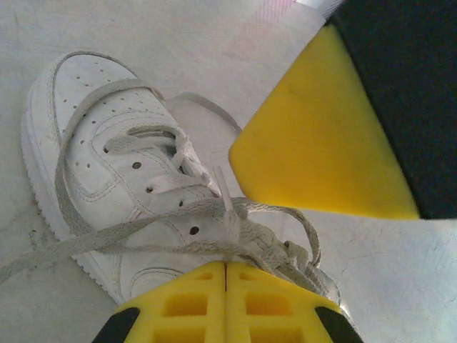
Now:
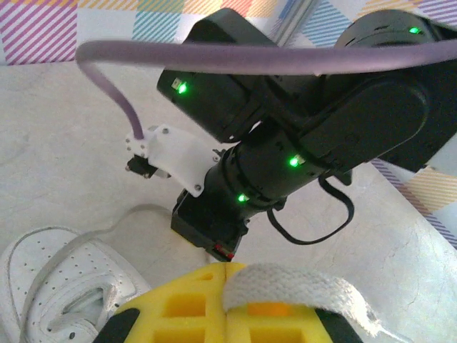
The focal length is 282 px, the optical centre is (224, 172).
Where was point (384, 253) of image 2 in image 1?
[426, 243]
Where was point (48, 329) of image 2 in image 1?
[105, 150]
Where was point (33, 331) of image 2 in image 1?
[81, 151]
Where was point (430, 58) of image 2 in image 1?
moved
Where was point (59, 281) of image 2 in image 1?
[121, 106]
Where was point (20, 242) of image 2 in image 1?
[72, 56]
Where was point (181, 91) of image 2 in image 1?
moved
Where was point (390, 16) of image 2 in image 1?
moved
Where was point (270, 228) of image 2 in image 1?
hidden
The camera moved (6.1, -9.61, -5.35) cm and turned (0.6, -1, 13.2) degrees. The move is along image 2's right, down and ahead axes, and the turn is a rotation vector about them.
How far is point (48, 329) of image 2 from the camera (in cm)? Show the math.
In image 1: (105, 150)
Lens distortion: small
Corrected for the turn = (105, 150) rotated by (-0.6, 1, -13.2) degrees = (109, 180)
Disparity in y = 180 - 329 = -149 px
Pixels from centre = 180 - 172 = 8 px
Depth = (focal length * move down - pixels from centre * move ahead) / disparity = (282 * (-9.61) - 8 * (-5.35)) / (-149) = (-2710.02 - (-42.8)) / (-149) = -2667.22 / (-149) = 17.9 cm
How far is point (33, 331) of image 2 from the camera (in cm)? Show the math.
In image 1: (81, 151)
Lens distortion: small
Corrected for the turn = (81, 151) rotated by (-0.6, 1, -13.2) degrees = (86, 186)
Disparity in y = 186 - 331 = -145 px
Pixels from centre = 186 - 172 = 14 px
Depth = (focal length * move down - pixels from centre * move ahead) / disparity = (282 * (-9.61) - 14 * (-5.35)) / (-145) = (-2710.02 - (-74.9)) / (-145) = -2635.12 / (-145) = 18.2 cm
